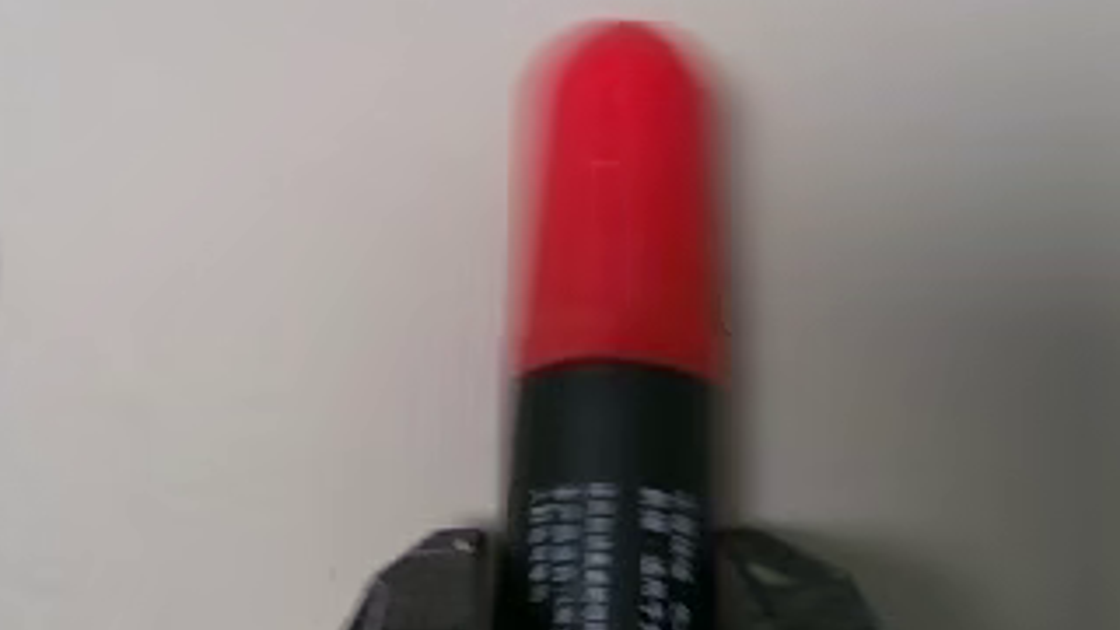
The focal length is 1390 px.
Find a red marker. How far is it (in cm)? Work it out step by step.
Position in the image: (614, 225)
Opposite edges: (509, 555), (708, 564)
Apparent span = sqrt((708 - 509)^2 + (564 - 555)^2) = 199 px
Physical span: about 1.6 cm
Depth = focal length * physical span / apparent span = 1390 * 1.6 / 199 = 11.2 cm
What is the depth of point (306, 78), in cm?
13.3
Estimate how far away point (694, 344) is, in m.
0.12
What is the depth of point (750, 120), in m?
0.13
